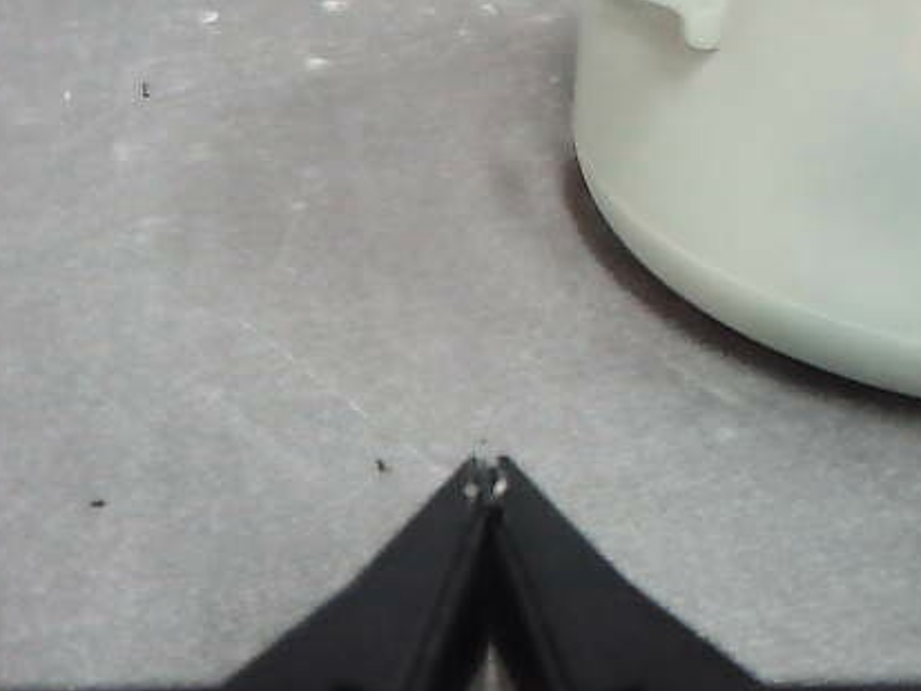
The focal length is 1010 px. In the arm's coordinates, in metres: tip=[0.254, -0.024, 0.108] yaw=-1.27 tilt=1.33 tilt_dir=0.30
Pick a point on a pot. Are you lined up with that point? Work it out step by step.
Pot: at (893, 105)
Spot straight below the gripper: below the image
Error right in the image ≈ 0.088 m
Error up in the image ≈ 0.110 m
Image right, in the arm's axes = (cos(yaw), sin(yaw)) = (cos(-1.27), sin(-1.27)) = (0.296, -0.955)
Image up, in the arm's axes = (-sin(yaw), cos(yaw)) = (0.955, 0.296)
Move = error right × image right + error up × image up = 0.088 × (0.296, -0.955) + 0.110 × (0.955, 0.296) = (0.131, -0.051) m
Target = tip + move = (0.254, -0.024) + (0.131, -0.051) = (0.385, -0.075) m
Distance to move = √(0.131² + (-0.051)²) = 0.141 m
Lined up (within 0.02 m)? 0.141 ≥ 0.02, so no
